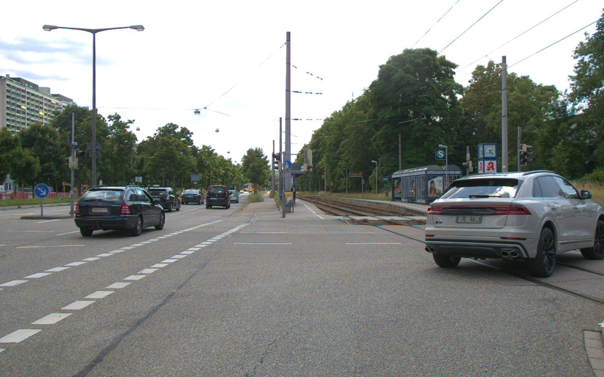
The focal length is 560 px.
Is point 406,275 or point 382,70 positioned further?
point 382,70

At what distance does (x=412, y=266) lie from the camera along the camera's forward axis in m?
10.4

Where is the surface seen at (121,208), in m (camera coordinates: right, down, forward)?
(-4.93, 0.51, 15.43)

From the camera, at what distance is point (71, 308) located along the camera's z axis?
6.84 m

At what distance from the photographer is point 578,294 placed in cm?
766

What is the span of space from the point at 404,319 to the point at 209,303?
2.45 metres

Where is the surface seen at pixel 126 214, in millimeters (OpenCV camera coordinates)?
(-4843, 668, 15511)

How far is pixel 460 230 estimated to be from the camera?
9013mm

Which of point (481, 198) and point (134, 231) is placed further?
point (134, 231)

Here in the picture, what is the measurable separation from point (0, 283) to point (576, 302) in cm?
810

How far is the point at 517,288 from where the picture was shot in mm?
8016

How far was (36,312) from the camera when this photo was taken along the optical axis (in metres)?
6.59

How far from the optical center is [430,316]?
635 cm

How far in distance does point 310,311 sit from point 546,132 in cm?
6579

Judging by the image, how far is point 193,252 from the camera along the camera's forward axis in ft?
41.2

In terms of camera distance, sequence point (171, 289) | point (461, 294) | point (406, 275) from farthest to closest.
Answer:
point (406, 275) → point (171, 289) → point (461, 294)

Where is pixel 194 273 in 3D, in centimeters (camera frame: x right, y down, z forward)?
(-183, 138, 960)

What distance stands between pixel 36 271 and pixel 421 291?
21.2ft

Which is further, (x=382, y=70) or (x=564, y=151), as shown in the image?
(x=382, y=70)

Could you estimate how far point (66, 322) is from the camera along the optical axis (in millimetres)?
6162

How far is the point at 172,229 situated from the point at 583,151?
6845 centimetres

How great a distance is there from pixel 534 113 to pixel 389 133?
1762cm

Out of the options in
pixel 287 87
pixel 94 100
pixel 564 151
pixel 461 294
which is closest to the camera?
pixel 461 294
